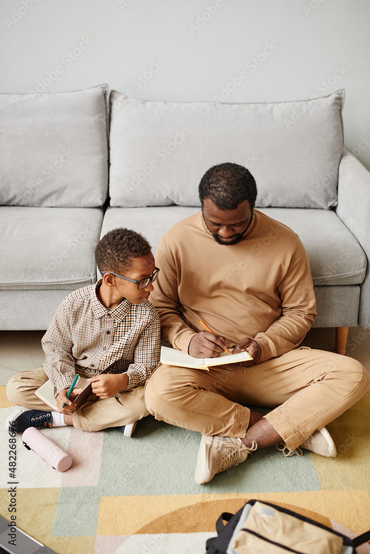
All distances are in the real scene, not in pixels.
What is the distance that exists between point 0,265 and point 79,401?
650 millimetres

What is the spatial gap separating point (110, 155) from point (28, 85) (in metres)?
0.61

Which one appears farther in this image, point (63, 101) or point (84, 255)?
point (63, 101)

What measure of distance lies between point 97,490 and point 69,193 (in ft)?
4.39

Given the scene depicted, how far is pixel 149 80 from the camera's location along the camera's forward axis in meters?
2.36

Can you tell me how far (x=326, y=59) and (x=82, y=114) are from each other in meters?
1.26

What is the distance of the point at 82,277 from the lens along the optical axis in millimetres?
1747

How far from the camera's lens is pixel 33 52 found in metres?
2.29

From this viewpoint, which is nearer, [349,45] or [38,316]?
[38,316]

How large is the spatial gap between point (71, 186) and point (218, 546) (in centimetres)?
164

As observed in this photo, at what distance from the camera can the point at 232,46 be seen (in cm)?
230

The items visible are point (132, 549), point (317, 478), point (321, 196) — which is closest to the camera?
point (132, 549)

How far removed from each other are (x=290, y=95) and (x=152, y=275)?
1.53 meters

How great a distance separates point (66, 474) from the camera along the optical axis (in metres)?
1.35

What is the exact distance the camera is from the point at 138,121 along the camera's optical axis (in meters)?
2.14

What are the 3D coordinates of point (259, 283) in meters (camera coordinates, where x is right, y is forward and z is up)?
(0.25, 1.53, -0.02)

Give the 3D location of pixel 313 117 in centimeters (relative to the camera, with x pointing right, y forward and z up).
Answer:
(59, 213, 74)

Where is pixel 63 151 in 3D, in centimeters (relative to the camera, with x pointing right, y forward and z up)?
(-56, 212, 58)

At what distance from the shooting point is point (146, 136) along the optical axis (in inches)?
83.4

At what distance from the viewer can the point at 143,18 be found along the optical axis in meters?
2.24

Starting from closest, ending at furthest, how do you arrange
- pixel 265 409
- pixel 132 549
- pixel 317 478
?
pixel 132 549 → pixel 317 478 → pixel 265 409

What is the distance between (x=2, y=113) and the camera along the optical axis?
2.09 metres

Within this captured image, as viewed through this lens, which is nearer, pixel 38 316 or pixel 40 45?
pixel 38 316
